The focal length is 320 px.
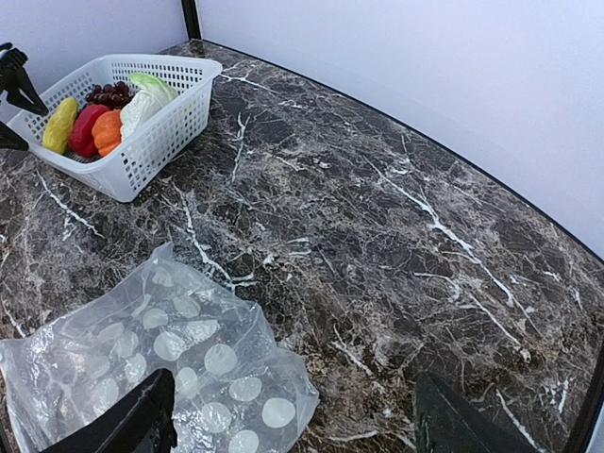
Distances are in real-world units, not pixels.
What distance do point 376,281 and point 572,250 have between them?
309mm

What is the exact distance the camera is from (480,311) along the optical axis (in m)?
0.299

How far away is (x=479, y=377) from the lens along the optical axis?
256 mm

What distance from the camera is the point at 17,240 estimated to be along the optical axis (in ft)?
1.207

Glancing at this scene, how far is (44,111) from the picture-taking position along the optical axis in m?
0.329

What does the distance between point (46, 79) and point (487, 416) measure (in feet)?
3.355

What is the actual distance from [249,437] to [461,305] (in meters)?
0.246

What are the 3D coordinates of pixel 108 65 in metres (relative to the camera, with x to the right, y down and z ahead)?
(-0.369, -0.321, 0.516)

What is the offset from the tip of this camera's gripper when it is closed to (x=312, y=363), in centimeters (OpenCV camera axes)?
(1.8, 7.3, 18.5)

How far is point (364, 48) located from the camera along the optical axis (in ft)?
1.597

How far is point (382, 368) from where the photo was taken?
27.2cm

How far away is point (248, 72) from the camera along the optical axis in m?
0.622

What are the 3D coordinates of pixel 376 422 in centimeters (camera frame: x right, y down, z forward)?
(7.2, 17.0, 24.1)

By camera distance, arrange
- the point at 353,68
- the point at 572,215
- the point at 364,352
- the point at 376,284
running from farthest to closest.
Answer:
the point at 353,68
the point at 572,215
the point at 376,284
the point at 364,352

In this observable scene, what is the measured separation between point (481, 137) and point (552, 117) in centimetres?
12.1

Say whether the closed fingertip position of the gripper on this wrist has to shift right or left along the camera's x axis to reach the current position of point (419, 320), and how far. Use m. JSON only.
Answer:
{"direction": "right", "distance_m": 0.126}

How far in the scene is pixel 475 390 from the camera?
0.818ft

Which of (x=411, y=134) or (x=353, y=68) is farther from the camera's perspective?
(x=353, y=68)

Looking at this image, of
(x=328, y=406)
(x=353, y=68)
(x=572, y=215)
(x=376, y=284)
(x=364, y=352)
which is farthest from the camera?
(x=353, y=68)

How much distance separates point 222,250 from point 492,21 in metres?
0.452

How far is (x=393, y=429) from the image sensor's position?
236 mm

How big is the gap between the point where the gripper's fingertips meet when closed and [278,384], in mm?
185

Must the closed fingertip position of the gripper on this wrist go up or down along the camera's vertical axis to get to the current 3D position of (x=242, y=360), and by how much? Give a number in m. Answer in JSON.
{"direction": "down", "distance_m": 0.068}

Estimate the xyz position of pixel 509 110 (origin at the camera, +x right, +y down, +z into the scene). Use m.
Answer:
(0.303, -0.163, 0.364)

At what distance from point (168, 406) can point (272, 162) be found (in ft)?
1.255

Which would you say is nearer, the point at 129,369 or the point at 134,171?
the point at 129,369
